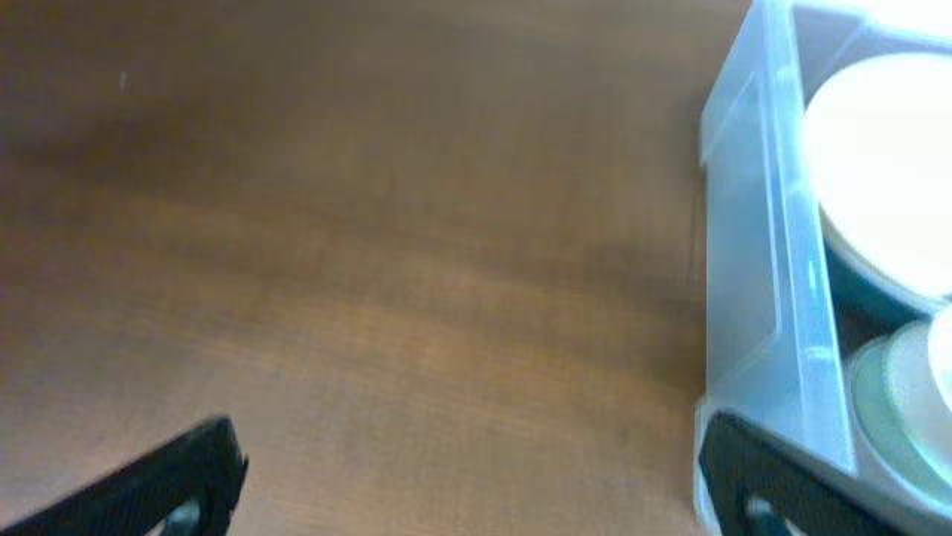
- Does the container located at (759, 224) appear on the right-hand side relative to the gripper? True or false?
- true
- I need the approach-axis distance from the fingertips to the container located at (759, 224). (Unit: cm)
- 17.0 centimeters
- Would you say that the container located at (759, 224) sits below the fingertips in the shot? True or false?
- false
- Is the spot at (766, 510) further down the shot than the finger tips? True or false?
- true
